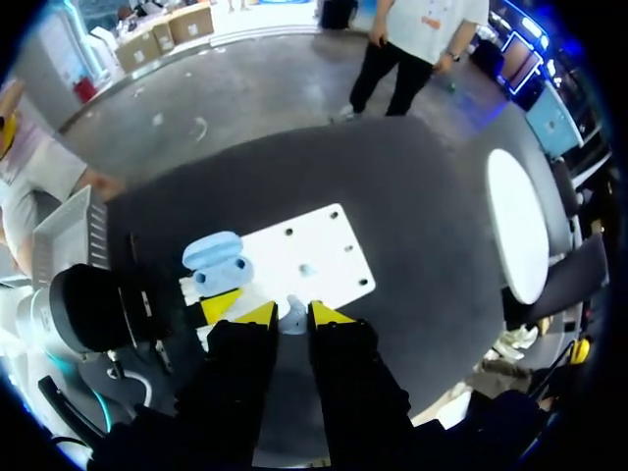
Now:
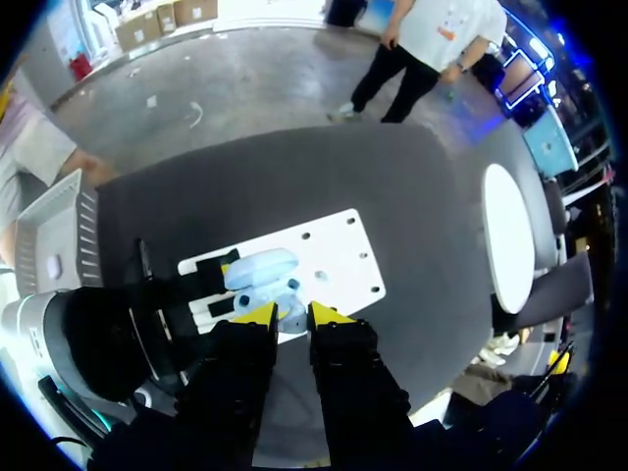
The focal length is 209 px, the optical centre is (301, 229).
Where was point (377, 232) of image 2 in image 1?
[364, 224]
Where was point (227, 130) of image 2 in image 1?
[232, 142]
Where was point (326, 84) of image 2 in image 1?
[326, 88]
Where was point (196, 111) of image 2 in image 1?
[201, 125]
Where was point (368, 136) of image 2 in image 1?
[353, 133]
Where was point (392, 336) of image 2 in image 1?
[385, 330]
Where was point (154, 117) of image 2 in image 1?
[161, 134]
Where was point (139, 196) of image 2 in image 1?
[143, 206]
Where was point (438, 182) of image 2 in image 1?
[431, 170]
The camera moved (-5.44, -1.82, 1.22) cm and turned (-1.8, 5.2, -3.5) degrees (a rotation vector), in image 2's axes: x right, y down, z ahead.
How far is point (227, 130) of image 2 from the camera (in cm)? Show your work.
Same point in image 1: (232, 142)
Lens distortion: too large to triangulate
Depth by eye ≈ 112.3 cm
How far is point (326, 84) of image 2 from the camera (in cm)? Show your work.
Same point in image 1: (326, 88)
Lens distortion: too large to triangulate
Depth by eye ≈ 137.7 cm
